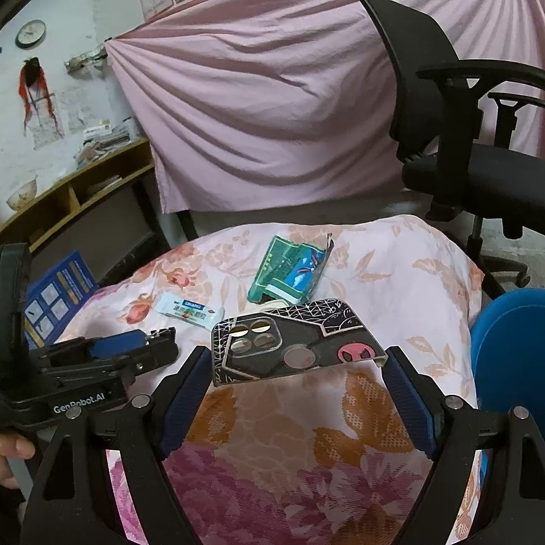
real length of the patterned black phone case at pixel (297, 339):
7 cm
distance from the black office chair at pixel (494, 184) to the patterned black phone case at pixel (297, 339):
43 cm
